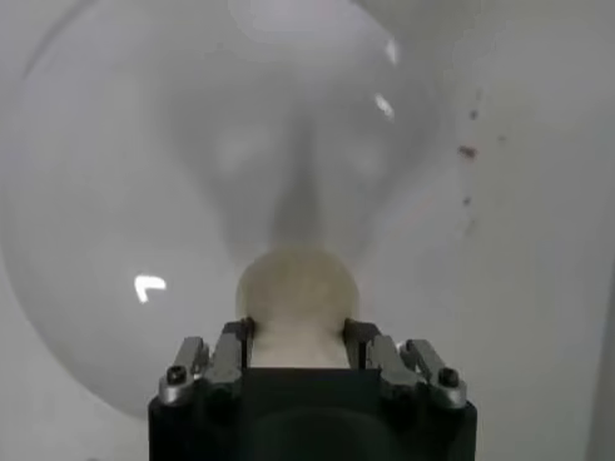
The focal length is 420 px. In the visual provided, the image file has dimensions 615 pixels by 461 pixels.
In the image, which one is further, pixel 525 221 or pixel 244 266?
pixel 525 221

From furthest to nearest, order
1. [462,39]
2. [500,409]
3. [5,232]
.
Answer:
[500,409]
[462,39]
[5,232]

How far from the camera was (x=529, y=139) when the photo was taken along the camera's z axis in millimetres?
345

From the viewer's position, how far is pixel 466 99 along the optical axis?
332 millimetres

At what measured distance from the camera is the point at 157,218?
289mm

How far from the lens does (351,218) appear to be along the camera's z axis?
318 mm

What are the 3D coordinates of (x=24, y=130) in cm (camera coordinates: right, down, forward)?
(-18.0, -6.3, 25.0)

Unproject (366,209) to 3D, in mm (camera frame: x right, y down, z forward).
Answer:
(44, -16, 320)

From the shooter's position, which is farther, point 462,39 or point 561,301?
point 561,301

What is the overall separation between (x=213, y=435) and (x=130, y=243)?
0.191 metres

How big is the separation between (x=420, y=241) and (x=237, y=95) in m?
0.175

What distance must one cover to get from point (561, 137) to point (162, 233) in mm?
325

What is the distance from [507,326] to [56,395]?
0.360 meters

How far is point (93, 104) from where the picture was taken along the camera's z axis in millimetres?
265

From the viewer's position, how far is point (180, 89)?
281 millimetres

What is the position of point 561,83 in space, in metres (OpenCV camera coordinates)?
(0.203, -0.118, 0.346)

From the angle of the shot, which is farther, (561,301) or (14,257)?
(561,301)

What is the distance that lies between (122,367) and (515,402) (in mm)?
325

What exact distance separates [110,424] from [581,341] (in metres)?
0.395

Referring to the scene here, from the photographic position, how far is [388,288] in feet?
1.079

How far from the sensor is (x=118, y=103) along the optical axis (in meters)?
0.271

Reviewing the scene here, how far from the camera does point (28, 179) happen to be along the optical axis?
0.841 feet

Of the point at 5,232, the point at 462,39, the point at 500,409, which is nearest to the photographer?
the point at 5,232
